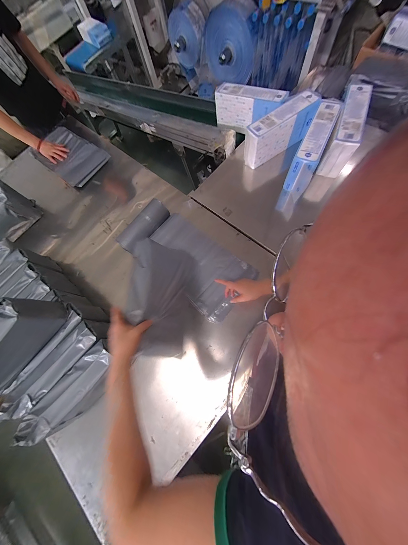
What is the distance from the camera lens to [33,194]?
0.998 m

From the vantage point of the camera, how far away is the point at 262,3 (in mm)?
1017

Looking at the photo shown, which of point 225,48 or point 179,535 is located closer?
point 179,535

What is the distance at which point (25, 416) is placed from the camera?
1.724ft

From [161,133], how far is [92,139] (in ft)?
1.309

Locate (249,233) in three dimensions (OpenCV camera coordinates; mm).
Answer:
(206, -176, 803)

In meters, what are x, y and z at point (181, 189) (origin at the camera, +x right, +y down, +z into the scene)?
(-0.263, -0.984, 2.118)

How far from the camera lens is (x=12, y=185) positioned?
958 millimetres

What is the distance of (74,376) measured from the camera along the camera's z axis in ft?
1.817

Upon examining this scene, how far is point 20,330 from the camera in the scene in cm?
51.3

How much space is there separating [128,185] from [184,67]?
1529 millimetres

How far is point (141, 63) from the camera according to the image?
5.267 feet

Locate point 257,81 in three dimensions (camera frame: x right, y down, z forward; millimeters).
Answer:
(436, -1542, 1446)

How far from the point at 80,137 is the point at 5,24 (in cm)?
42.0

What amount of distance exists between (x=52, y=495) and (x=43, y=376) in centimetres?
157.0

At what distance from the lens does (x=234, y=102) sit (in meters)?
0.838

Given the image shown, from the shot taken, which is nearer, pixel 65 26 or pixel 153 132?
pixel 153 132

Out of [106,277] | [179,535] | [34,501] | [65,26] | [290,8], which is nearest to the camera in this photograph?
[179,535]

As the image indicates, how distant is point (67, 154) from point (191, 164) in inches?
29.69

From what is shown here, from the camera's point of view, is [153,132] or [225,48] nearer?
[153,132]

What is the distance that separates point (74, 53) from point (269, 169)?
1901 mm

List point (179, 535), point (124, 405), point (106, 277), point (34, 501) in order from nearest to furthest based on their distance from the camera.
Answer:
1. point (179, 535)
2. point (124, 405)
3. point (106, 277)
4. point (34, 501)

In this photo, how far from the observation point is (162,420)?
2.083 ft
